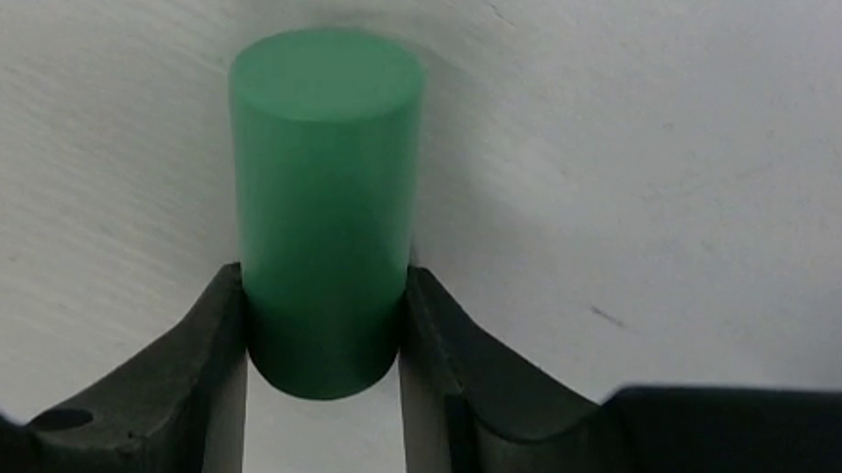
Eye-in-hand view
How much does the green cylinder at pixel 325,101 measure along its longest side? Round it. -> 7 cm
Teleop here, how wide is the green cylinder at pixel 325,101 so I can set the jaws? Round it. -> 3 cm
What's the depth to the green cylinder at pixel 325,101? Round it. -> 10 cm
